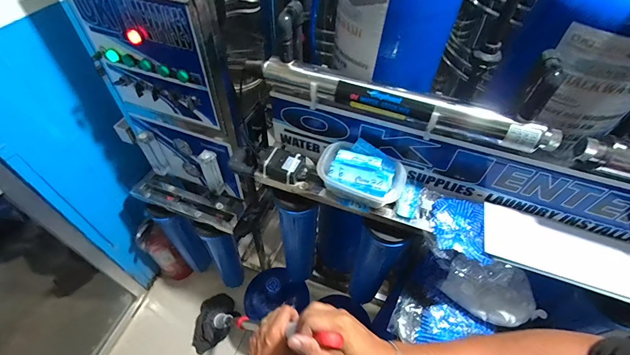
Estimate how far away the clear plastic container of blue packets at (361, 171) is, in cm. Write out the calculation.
Opposite edges: (318, 160), (402, 190)
True size ≈ 20.2 cm
Apparent size = √((402 − 318)² + (190 − 160)²) = 89 px
Focal length ≈ 310 px
Distance from the camera = focal length × true size / apparent size = 310 × 20.2 / 89 = 70.4 cm
